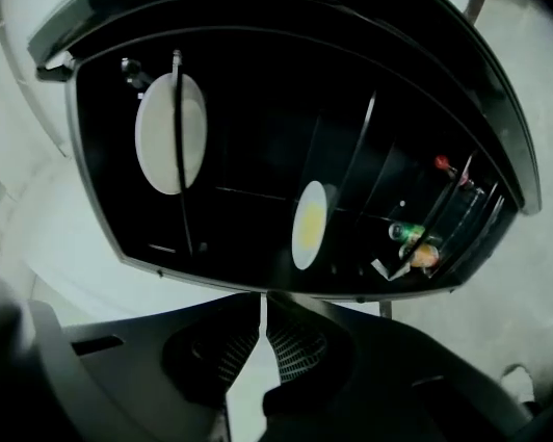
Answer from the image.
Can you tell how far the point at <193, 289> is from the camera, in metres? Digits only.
0.584
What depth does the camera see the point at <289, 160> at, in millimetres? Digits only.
388
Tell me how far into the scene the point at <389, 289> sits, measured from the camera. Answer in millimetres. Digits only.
298
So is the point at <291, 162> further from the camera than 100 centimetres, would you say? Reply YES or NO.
NO.
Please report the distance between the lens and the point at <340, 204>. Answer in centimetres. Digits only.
48.4
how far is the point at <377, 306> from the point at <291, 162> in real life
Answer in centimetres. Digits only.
81.8
